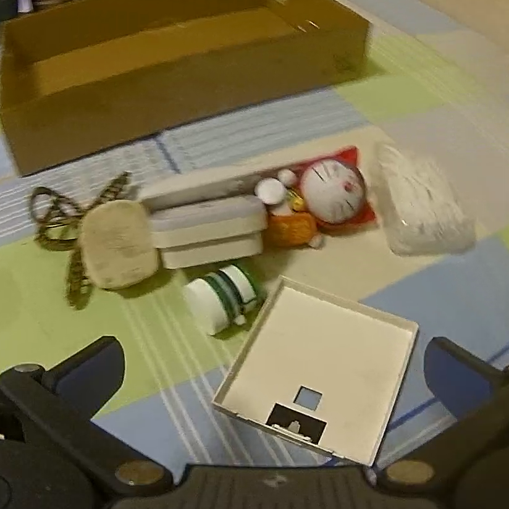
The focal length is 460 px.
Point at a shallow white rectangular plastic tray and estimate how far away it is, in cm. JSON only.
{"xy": [334, 348], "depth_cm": 25.0}
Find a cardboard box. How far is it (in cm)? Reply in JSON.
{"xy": [183, 74], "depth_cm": 34.6}
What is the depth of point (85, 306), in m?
0.26
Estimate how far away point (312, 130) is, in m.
0.38
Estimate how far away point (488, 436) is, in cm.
6.8
